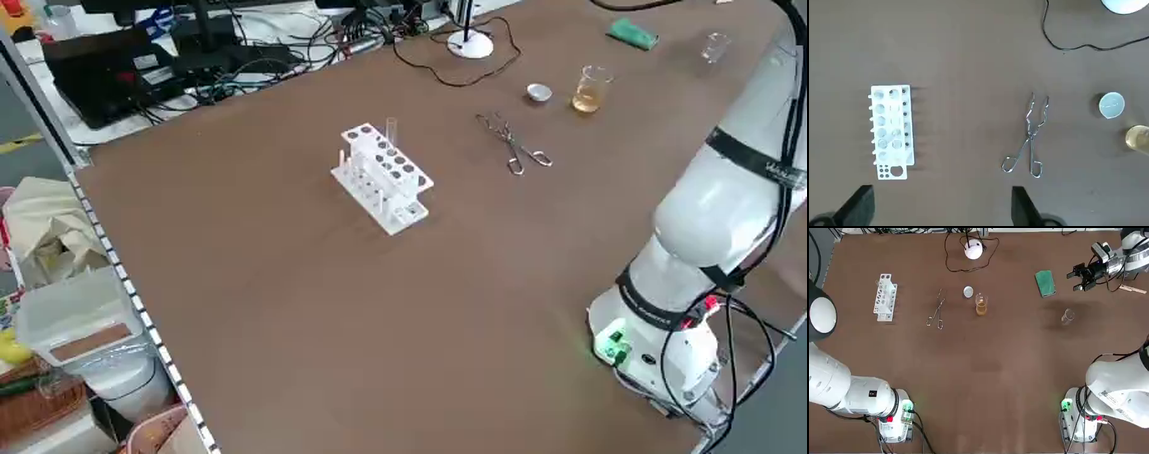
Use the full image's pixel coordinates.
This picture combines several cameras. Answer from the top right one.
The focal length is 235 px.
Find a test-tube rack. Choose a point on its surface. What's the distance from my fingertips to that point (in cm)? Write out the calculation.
Where the fingertips would meet: at (944, 189), depth ≈ 15.6 cm
Test-tube rack: at (891, 132), depth ≈ 54.4 cm
Forward = object depth - fingertip depth = 54.4 - 15.6 = 38.8 cm
Right of the fingertips ≈ -14.5 cm
Down from the fingertips ≈ -0.6 cm
Total distance = √(forward² + right² + down²) = √(38.8² + (-14.5)² + (-0.6)²) = 41.4 cm
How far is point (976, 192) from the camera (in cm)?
66.3
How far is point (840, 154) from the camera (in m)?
0.65
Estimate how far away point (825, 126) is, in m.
0.64
